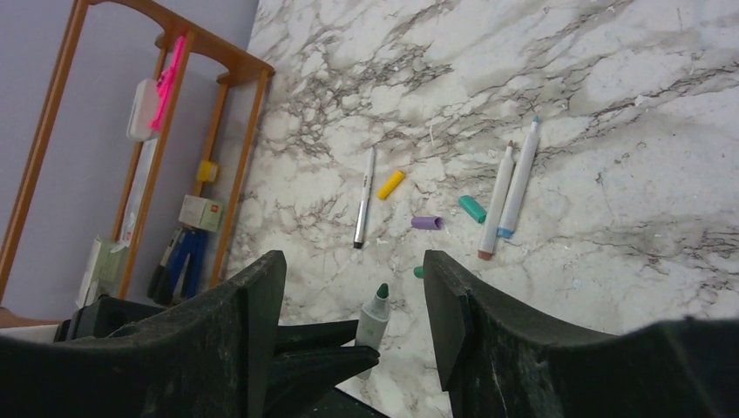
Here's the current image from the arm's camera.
Operator: Estimate depth: the spot at x=536, y=246. Reply in plain English.
Robot: The spot at x=536, y=246 has a depth from the camera of 12.5 inches.
Operator: Work out how far the spot at x=134, y=225 is from the camera's viewpoint. Reply in plain English.
Robot: In camera coordinates, the spot at x=134, y=225 has a depth of 22.3 inches.
Operator: I want to know how far the spot at x=511, y=187 is from the spot at x=134, y=225. Reply in plain English.
Robot: As the crow flies, the spot at x=511, y=187 to the spot at x=134, y=225 is 21.2 inches.
Operator: Can you tell if the spot at x=511, y=187 is more than 7.1 inches away from the camera?
Robot: Yes.
Operator: Depth order question: does the spot at x=681, y=117 come after the spot at x=373, y=243 going away from the camera?
Robot: No.
Operator: Distance of the spot at x=516, y=268 from the lens? Reply in plain English.
Robot: The estimated depth of the spot at x=516, y=268 from the camera is 12.8 inches.
